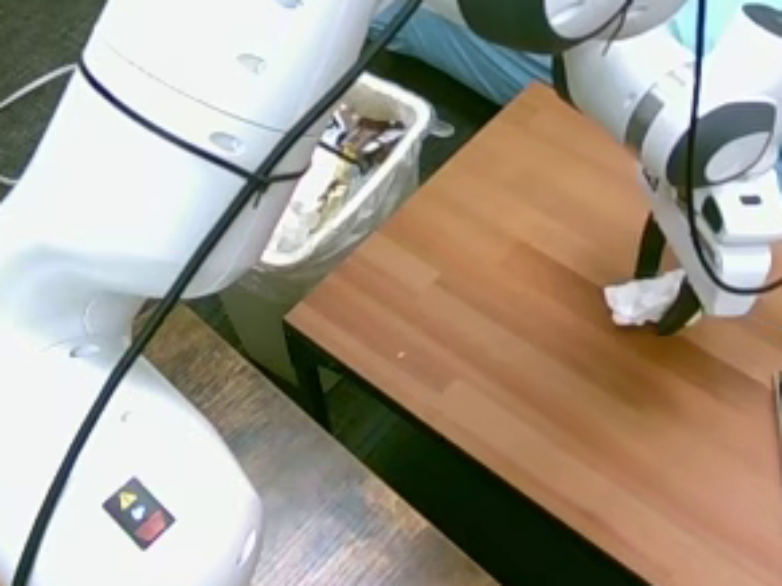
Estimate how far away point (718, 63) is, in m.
0.814
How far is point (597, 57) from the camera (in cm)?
84.1
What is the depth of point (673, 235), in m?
0.982
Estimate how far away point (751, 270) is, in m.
0.890
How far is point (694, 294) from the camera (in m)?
0.965
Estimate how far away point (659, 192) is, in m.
1.010
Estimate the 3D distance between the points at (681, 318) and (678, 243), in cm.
7.9
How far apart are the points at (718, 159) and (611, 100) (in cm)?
9.6
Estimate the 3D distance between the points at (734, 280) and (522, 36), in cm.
51.8
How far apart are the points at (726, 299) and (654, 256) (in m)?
0.149
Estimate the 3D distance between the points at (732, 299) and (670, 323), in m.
0.110
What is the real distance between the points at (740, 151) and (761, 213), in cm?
9.8
